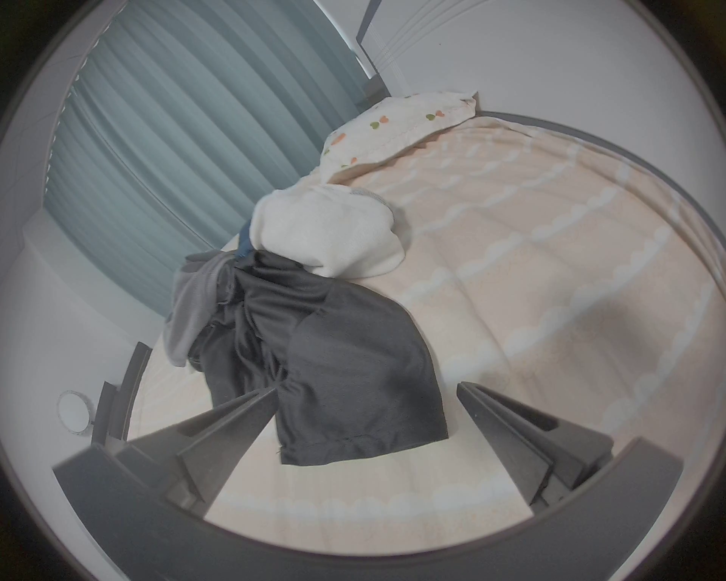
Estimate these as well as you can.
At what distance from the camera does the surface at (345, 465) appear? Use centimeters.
11.6
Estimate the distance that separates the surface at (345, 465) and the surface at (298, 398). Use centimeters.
7.1
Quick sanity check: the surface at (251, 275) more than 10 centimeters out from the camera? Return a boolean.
True
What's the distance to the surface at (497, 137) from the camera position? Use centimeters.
25.0
